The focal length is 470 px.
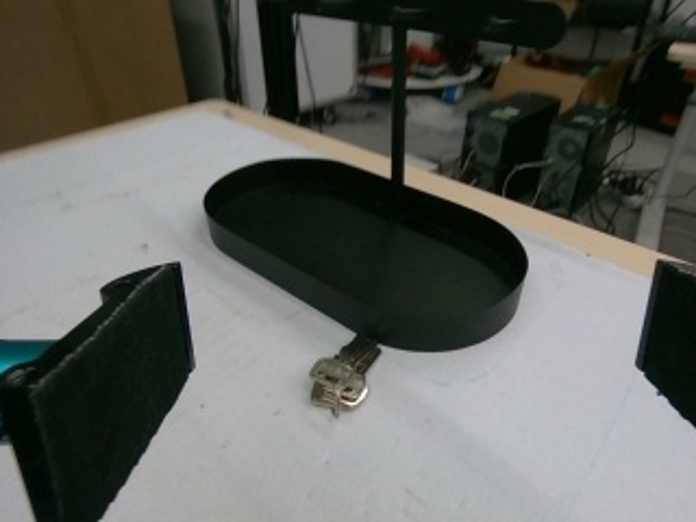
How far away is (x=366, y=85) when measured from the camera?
2760 mm

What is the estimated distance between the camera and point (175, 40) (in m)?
1.94

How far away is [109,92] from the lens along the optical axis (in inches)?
72.23

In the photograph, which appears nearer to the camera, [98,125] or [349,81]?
[98,125]

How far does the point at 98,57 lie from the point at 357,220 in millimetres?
1767

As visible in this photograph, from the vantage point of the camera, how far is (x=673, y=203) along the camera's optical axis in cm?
186.5

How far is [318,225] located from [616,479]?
298mm

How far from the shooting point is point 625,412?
26.5 cm

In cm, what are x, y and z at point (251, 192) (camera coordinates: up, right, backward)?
(7.0, -9.8, -48.3)

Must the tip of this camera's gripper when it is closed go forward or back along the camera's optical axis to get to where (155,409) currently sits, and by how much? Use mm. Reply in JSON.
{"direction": "back", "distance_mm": 32}

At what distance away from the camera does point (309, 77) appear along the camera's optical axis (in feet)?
6.11

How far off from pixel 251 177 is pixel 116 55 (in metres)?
1.68

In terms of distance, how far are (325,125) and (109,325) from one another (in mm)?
2630

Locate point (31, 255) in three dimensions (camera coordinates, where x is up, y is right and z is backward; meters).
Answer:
(0.005, -0.268, -0.407)

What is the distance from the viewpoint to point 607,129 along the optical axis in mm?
1657

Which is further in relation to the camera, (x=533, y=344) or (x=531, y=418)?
(x=533, y=344)

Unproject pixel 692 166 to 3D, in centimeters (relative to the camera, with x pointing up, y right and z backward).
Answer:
(43.1, 156.9, -208.6)

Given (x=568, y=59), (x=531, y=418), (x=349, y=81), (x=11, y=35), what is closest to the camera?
(x=531, y=418)

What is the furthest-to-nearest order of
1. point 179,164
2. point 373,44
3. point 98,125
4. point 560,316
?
point 373,44 → point 98,125 → point 179,164 → point 560,316

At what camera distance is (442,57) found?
114.50 inches

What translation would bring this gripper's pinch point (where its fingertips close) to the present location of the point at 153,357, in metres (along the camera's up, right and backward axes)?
(-0.010, -0.045, 0.032)

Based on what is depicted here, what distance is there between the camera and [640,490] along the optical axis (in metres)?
0.23

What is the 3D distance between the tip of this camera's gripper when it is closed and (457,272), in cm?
27.3

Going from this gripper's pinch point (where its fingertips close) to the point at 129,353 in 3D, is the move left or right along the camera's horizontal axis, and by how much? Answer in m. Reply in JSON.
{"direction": "left", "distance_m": 0.046}

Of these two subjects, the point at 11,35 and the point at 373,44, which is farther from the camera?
the point at 373,44

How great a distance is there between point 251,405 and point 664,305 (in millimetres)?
236

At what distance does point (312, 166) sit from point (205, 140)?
200 mm
